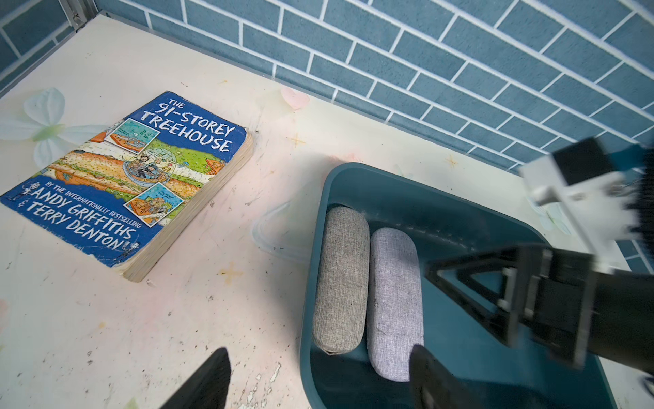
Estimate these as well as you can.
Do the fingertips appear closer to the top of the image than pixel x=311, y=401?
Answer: Yes.
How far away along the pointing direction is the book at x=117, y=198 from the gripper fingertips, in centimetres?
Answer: About 14.5 cm.
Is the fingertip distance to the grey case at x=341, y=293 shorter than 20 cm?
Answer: yes
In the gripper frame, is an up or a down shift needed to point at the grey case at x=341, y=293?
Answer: Shift down.
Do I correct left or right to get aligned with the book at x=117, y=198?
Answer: Pretty sure it's left.
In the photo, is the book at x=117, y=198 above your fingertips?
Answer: Yes.
